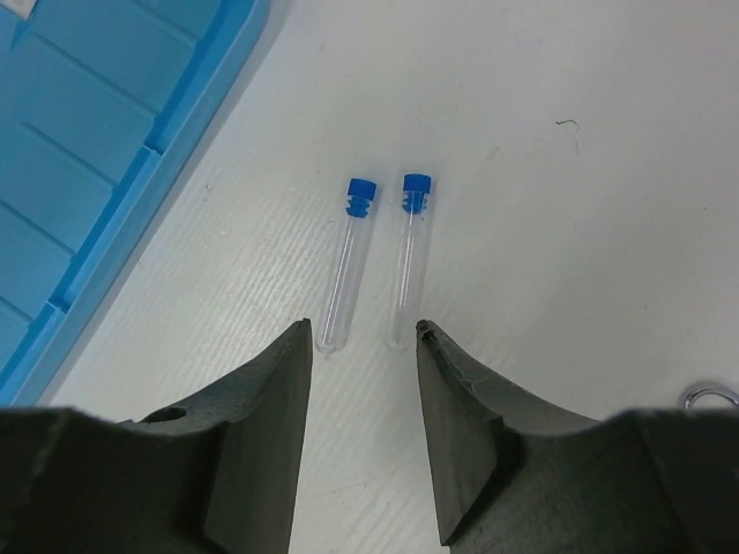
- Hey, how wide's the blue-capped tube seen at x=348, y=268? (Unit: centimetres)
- 1.5 cm
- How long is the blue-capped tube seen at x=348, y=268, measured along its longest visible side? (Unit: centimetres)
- 8.5 cm
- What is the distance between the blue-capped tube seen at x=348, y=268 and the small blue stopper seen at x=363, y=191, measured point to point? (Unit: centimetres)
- 3.8 cm
